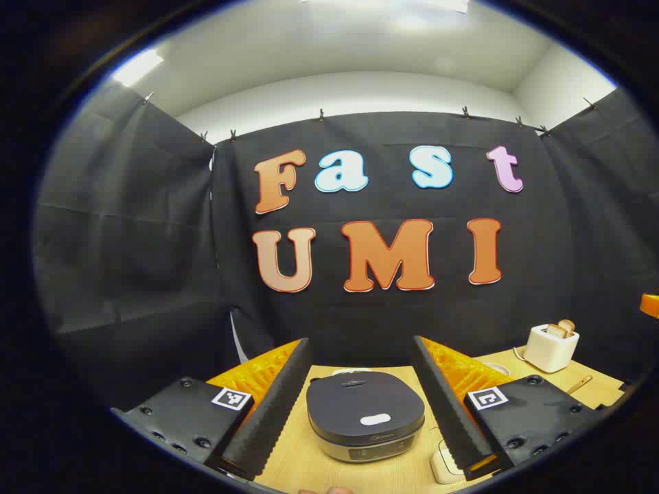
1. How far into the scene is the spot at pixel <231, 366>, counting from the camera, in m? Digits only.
0.925
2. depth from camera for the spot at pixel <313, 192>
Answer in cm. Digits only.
94.5
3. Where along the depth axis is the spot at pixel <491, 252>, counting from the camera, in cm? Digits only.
72.4
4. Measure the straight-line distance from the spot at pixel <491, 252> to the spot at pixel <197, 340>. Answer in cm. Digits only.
134.5
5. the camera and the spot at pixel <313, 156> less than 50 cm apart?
no
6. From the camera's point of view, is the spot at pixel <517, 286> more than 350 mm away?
yes
